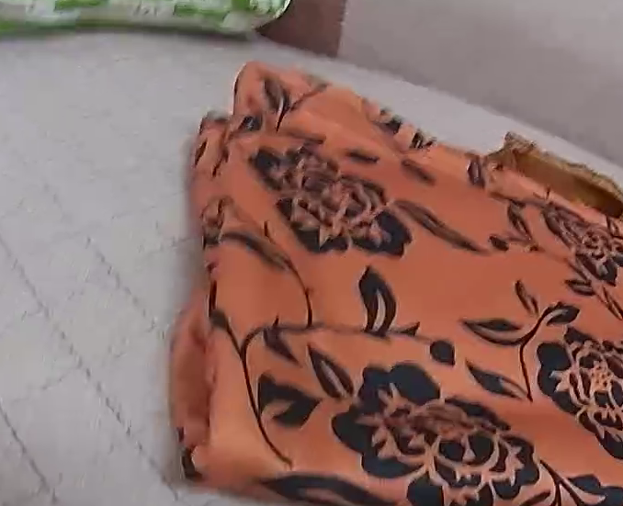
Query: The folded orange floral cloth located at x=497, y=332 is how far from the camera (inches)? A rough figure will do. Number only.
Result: 9
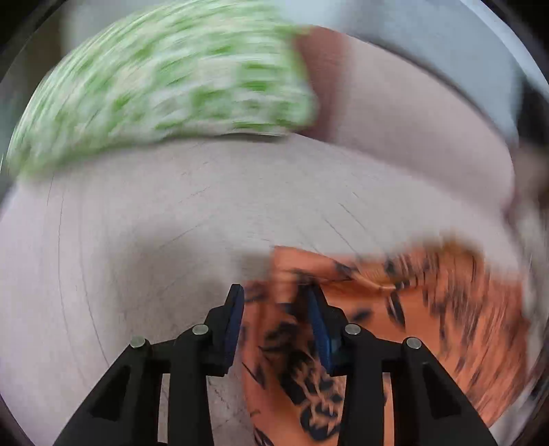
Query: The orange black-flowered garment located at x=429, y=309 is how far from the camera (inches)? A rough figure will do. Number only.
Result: 6
